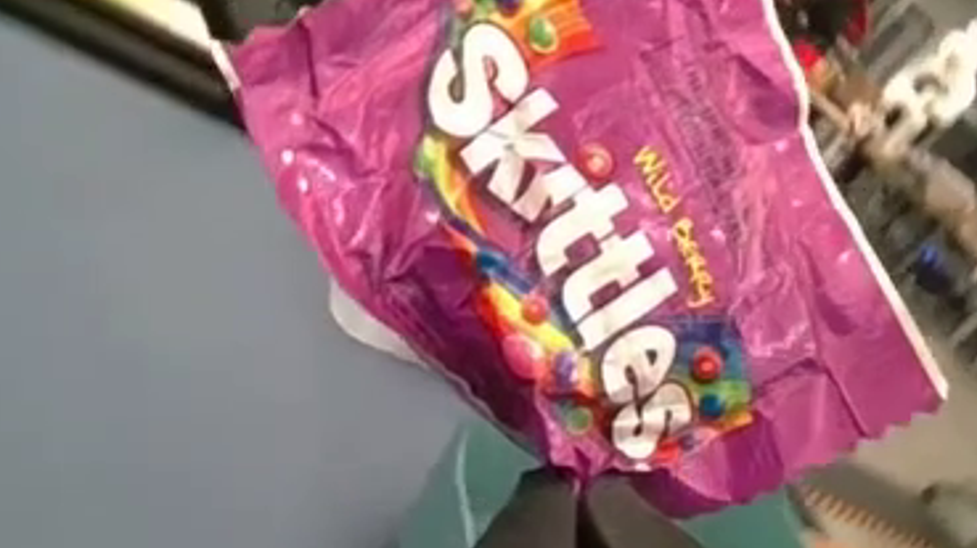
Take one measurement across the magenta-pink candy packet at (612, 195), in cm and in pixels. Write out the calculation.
Physical span ≈ 5.8 cm
Edges: (360, 302), (804, 114)
Span in pixels = √((804 − 360)² + (302 − 114)²) = 482 px
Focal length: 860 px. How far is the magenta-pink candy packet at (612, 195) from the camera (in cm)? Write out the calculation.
Depth = focal length × physical span ÷ span in pixels = 860 × 5.8 ÷ 482 = 10.3 cm
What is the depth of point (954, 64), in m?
3.712
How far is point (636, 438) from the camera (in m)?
0.101
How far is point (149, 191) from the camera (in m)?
0.517
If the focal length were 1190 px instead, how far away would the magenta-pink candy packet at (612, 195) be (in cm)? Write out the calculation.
Depth = focal length × physical span ÷ span in pixels = 1190 × 5.8 ÷ 482 = 14.3 cm
